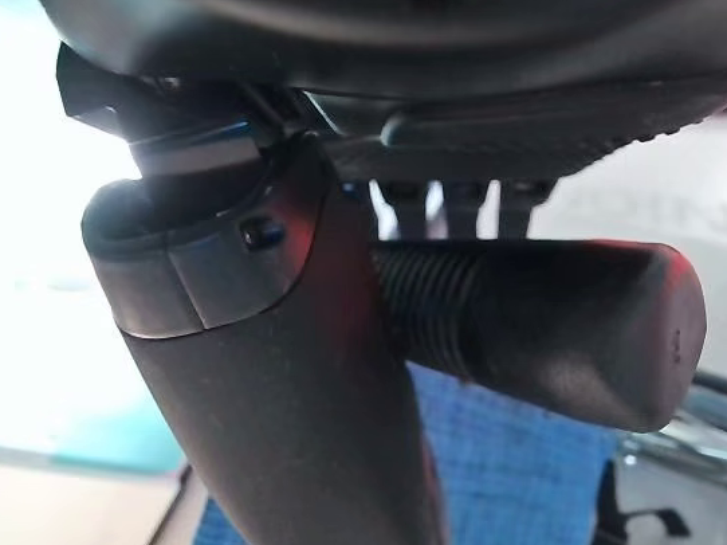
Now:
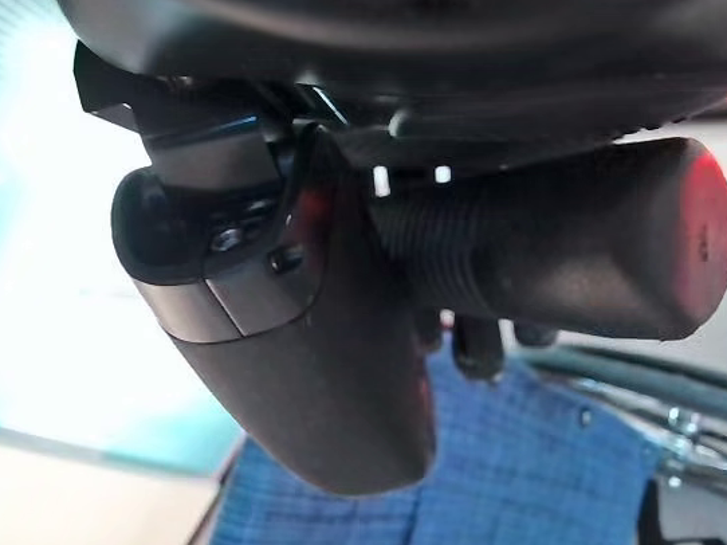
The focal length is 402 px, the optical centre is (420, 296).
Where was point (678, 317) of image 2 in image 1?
on the gripper
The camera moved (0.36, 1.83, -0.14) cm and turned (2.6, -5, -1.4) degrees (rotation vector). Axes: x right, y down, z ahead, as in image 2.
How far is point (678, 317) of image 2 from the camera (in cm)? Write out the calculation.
Same point in image 1: it moves with the camera, so can't triangulate
Estimated depth ≈ 7.5 cm
